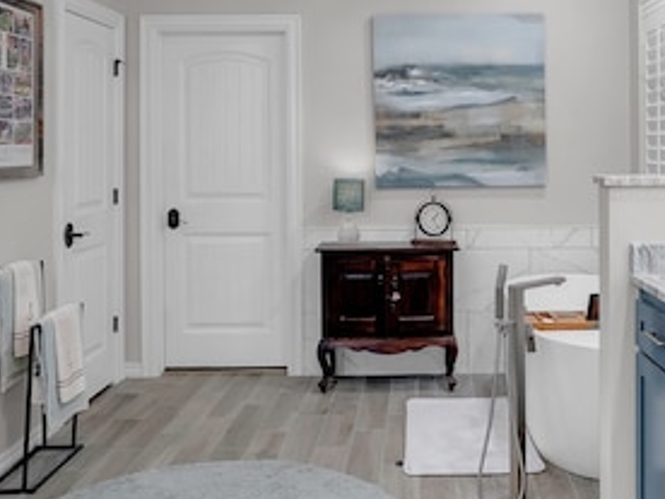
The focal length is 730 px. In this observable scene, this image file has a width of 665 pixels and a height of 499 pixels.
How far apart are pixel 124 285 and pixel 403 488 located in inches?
88.3

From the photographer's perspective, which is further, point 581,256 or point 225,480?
point 581,256

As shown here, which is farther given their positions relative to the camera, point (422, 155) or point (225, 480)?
point (422, 155)

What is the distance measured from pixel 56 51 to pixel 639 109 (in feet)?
10.6

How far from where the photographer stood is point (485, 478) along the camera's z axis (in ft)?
10.4

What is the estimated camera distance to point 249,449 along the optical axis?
352 centimetres

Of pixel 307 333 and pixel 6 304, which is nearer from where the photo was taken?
pixel 6 304

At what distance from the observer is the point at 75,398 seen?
3.36 m

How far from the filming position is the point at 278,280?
4570mm

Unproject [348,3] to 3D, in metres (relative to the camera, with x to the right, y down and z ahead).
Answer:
(0.10, -1.51, 4.30)

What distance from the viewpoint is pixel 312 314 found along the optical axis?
4.55 metres

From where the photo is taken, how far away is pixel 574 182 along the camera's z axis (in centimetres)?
439

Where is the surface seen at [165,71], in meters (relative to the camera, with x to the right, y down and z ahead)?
(-1.04, -1.12, 4.45)

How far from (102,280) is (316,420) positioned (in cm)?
147

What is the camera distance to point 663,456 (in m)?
2.29

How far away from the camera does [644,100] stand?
401cm

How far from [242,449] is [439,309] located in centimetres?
135

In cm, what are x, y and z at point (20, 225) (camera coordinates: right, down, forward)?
(-140, -12, 335)

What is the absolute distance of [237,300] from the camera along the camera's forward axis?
461 cm

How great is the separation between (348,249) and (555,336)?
1.39m

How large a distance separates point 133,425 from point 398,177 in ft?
6.57
